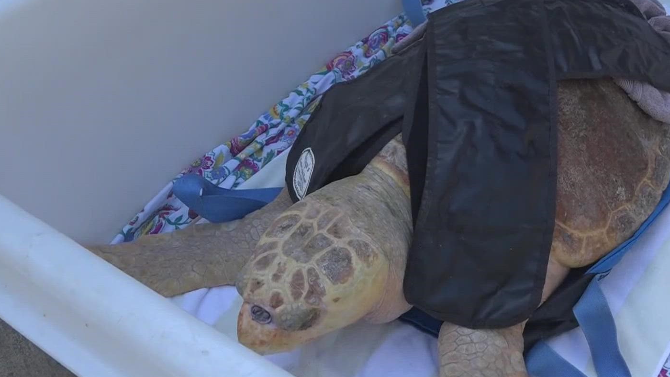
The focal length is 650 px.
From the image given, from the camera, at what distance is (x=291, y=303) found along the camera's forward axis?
0.58 meters

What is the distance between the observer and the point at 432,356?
79 centimetres

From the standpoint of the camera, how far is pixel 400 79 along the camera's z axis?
0.79m

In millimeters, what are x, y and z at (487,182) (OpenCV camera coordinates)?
(160, -6, 676)

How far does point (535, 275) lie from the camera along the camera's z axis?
69 centimetres

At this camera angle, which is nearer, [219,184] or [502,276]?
[502,276]

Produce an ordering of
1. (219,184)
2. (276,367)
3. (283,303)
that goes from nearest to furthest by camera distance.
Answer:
1. (276,367)
2. (283,303)
3. (219,184)

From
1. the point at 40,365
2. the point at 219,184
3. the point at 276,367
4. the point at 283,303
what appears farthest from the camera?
the point at 219,184

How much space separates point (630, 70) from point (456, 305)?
38 cm

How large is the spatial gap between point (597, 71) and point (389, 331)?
0.40 m

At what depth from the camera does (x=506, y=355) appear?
71 centimetres

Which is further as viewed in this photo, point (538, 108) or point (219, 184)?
point (219, 184)

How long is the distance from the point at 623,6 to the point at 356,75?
51 cm

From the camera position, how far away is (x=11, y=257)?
1.79ft

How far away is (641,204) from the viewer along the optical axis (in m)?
0.81

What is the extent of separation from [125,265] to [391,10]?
80 centimetres

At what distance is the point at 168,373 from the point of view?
19.0 inches

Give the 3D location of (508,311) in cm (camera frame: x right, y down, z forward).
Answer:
(18, 13, 69)

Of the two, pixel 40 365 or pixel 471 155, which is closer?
pixel 471 155

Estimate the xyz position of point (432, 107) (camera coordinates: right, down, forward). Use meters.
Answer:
(0.11, -0.09, 0.70)

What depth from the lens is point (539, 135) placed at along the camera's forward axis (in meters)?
0.70

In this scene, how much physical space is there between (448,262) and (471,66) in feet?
0.72

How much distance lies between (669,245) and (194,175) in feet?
2.21
